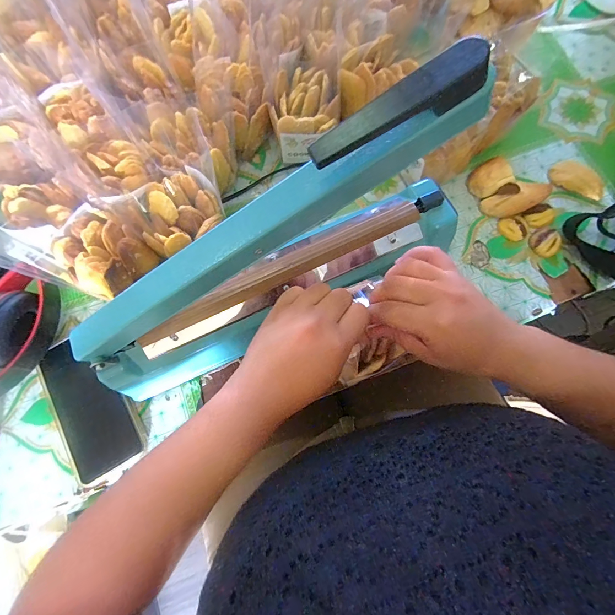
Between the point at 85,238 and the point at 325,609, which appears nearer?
the point at 325,609

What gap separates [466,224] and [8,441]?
601 millimetres

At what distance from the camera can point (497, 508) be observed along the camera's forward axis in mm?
178

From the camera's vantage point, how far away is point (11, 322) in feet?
1.195

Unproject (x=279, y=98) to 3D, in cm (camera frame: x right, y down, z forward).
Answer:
(-3.4, -24.8, 40.3)

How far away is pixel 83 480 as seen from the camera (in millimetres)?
362

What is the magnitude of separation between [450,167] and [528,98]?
107 mm

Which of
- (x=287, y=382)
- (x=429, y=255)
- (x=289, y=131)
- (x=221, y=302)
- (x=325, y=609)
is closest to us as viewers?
(x=325, y=609)

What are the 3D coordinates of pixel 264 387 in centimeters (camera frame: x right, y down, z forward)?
(-3.0, 5.5, 23.7)

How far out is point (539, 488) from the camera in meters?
0.184

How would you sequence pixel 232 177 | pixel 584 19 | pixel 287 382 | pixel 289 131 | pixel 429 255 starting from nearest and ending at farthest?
pixel 287 382 → pixel 429 255 → pixel 289 131 → pixel 232 177 → pixel 584 19

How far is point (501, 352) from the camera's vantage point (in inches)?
9.97

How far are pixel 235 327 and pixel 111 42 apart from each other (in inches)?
15.47

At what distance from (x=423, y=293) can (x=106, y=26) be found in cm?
51.4

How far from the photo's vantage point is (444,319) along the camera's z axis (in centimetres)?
23.9

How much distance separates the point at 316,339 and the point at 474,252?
0.291 m

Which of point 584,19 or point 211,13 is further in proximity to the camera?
point 584,19

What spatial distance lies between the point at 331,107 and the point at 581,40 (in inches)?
15.64

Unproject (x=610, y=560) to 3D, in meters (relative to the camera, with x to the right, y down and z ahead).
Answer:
(0.135, 0.112, 0.156)

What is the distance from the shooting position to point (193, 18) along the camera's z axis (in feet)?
1.395

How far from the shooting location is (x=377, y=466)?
0.711 feet

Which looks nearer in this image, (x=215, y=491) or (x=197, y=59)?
(x=215, y=491)

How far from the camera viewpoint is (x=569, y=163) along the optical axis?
1.449ft
